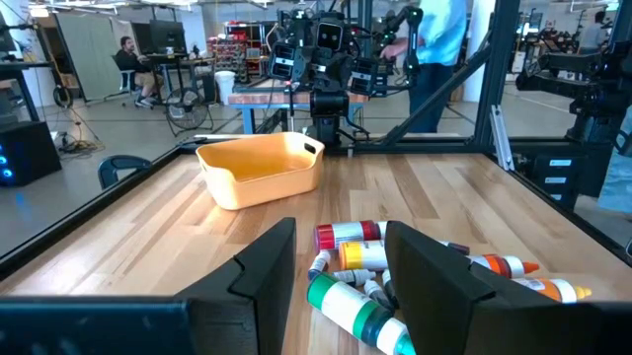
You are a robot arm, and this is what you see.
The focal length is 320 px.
As a diptych made by cutting this image in two, which panel omits the yellow cap located at <583, 291>, left or right? Left.
Sorting detections by x descending, would the yellow cap located at <583, 291> come before or after an object sitting exactly at the image centre? Before.
Seen from the camera, to align the gripper with the orange-yellow bottle located at <556, 289>, should I move the orange-yellow bottle located at <556, 289> left or right? Left.
